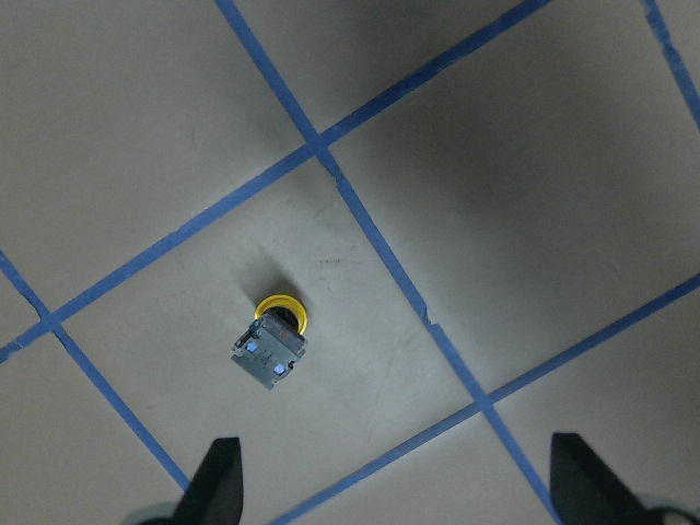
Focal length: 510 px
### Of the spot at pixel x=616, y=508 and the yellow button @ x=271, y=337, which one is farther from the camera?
The yellow button @ x=271, y=337.

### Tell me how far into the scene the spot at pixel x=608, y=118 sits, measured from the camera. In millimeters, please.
349 mm.

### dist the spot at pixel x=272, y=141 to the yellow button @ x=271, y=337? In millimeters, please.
135 mm.

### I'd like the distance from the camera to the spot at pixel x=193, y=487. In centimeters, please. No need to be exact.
12 cm.

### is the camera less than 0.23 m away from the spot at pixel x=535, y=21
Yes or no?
No.

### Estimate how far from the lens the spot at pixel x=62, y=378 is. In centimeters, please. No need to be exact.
38 cm.

